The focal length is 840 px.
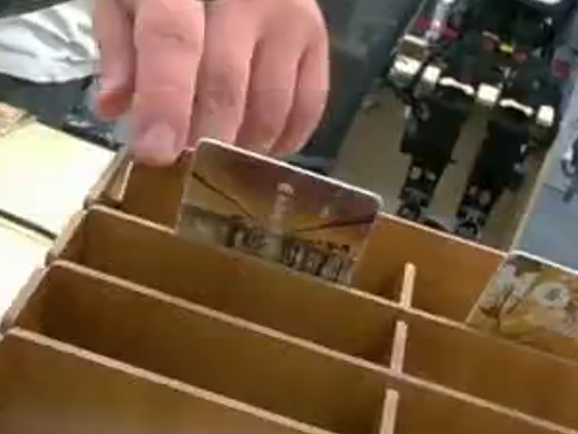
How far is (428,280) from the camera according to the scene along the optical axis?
0.973 ft

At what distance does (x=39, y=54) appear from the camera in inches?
34.23

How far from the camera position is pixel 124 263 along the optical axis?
0.889 ft

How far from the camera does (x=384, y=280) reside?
0.300 m

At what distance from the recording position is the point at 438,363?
0.265 m

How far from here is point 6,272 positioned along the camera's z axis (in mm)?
469

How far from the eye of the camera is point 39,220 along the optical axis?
54.8cm

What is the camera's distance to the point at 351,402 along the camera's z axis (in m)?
0.243
